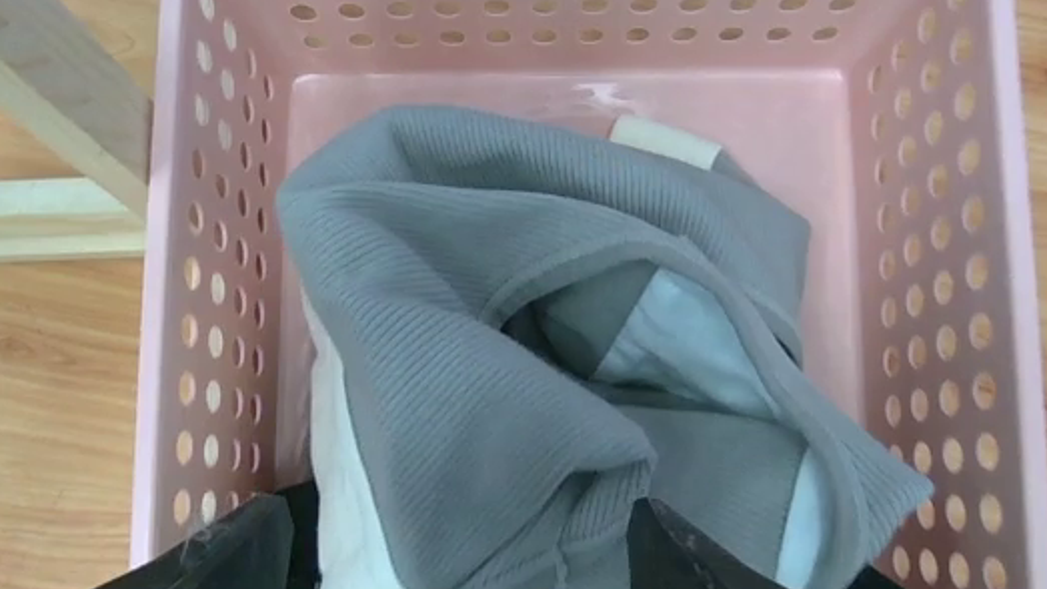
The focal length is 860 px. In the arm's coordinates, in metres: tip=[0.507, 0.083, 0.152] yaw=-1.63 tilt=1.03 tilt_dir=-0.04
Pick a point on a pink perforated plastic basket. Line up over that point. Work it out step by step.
Pink perforated plastic basket: at (821, 49)
Where the gripper would land: (472, 523)
Error right in the image ≈ 0.107 m
Error up in the image ≈ 0.153 m
Image right, in the arm's axes = (cos(yaw), sin(yaw)) = (cos(-1.63), sin(-1.63)) = (-0.059, -0.998)
Image up, in the arm's axes = (-sin(yaw), cos(yaw)) = (0.998, -0.059)
Move = error right × image right + error up × image up = 0.107 × (-0.059, -0.998) + 0.153 × (0.998, -0.059) = (0.146, -0.116) m
New position = tip + move = (0.507, 0.083) + (0.146, -0.116) = (0.653, -0.033) m
Distance to move = √(0.146² + (-0.116)²) = 0.186 m
Already lined up (within 0.02 m)? 0.186 ≥ 0.02, so no
